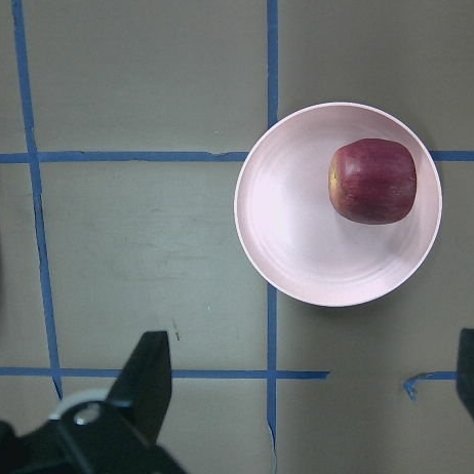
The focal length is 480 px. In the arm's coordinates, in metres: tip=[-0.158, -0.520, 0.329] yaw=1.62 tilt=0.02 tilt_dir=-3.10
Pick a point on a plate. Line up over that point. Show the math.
Plate: at (321, 258)
Where the gripper would land: (297, 204)
Gap right in the picture ≈ 0.024 m
Gap up in the picture ≈ -0.055 m
Picture right, in the arm's axes = (cos(yaw), sin(yaw)) = (cos(1.62), sin(1.62)) = (-0.049, 0.999)
Picture up, in the arm's axes = (-sin(yaw), cos(yaw)) = (-0.999, -0.049)
Move = gap right × picture right + gap up × picture up = 0.024 × (-0.049, 0.999) + (-0.055) × (-0.999, -0.049) = (0.054, 0.027) m
Target = tip + move = (-0.158, -0.520) + (0.054, 0.027) = (-0.104, -0.493) m
Distance to move = √(0.054² + 0.027²) = 0.060 m
Lined up to begin with (within 0.02 m)? 0.060 ≥ 0.02, so no
